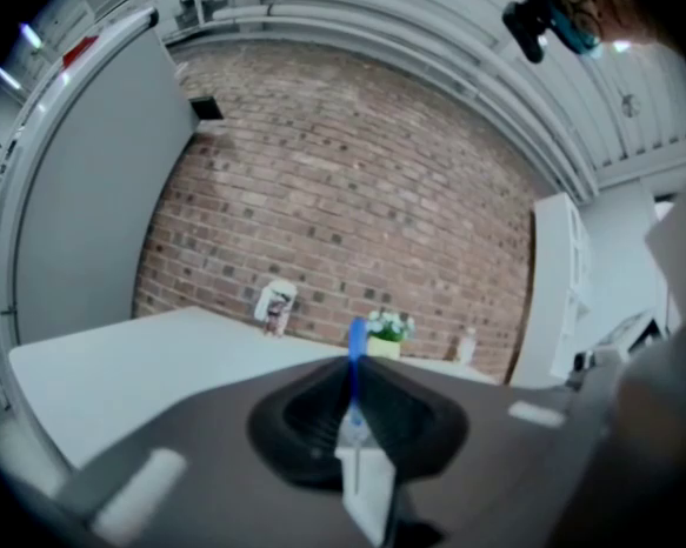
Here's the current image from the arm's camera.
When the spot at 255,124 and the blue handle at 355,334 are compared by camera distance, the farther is the spot at 255,124.
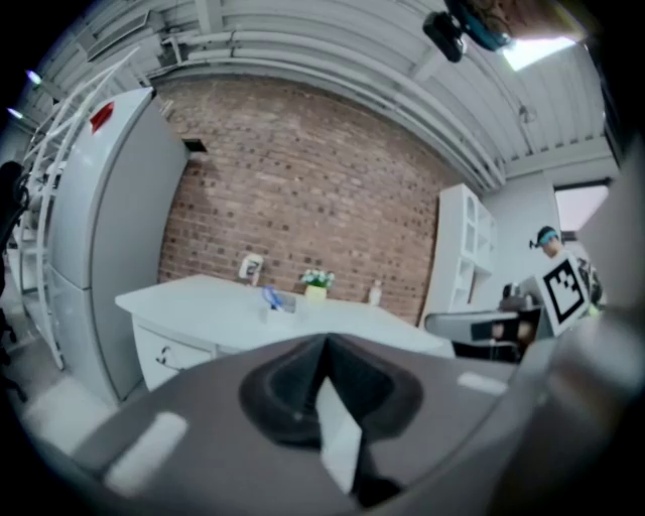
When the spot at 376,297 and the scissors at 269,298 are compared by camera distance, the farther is the spot at 376,297.
